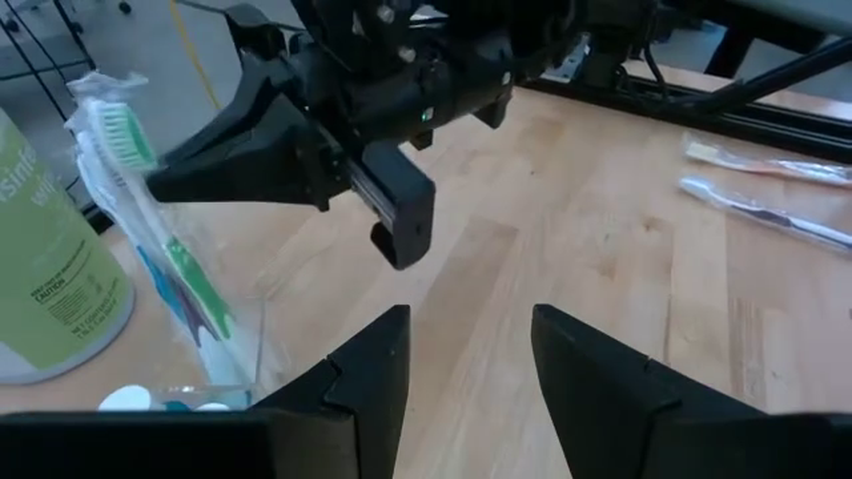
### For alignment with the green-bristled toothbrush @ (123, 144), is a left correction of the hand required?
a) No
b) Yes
b

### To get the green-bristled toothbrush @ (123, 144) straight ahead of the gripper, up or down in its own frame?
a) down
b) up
b

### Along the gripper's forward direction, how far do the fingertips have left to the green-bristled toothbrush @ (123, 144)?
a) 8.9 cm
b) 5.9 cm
a

